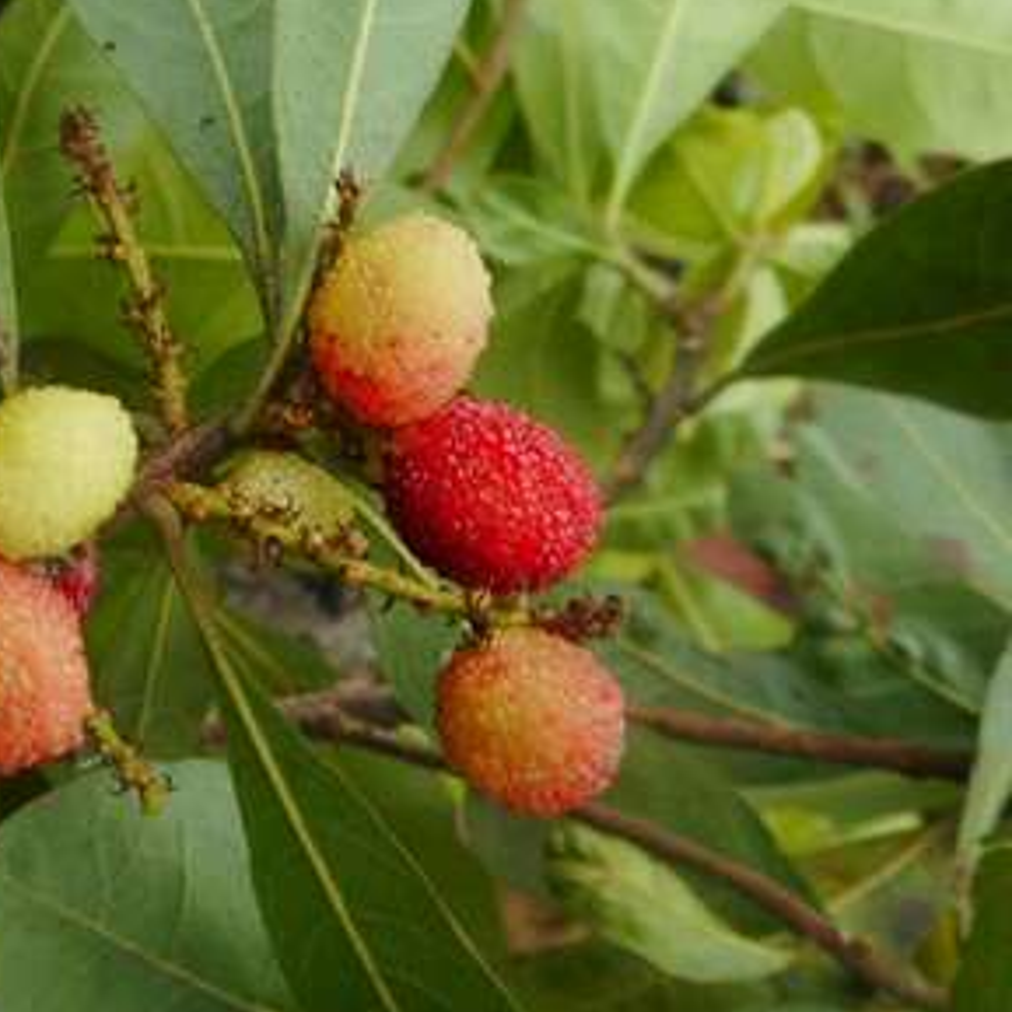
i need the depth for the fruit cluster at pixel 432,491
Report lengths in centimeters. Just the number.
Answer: 24
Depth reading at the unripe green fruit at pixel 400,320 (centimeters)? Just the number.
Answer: 23
